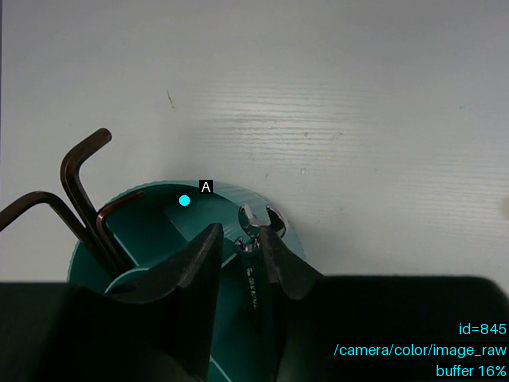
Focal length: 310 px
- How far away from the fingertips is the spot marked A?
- 12 centimetres
